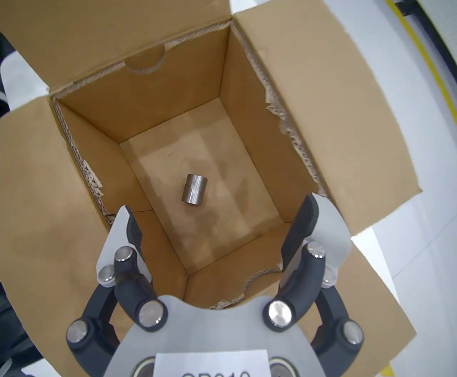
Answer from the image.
length of the single short metal cylinder at x=194, y=189 (inches): 2.1
the single short metal cylinder at x=194, y=189 breadth (inches): 1.5
greater camera distance (the box at x=321, y=117, the single short metal cylinder at x=194, y=189): single short metal cylinder
